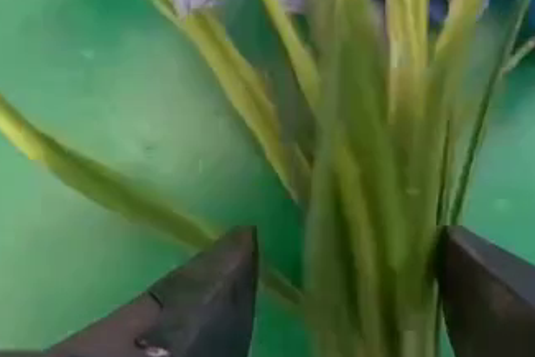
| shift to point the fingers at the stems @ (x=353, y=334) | right 0.2 in, down 0.6 in |
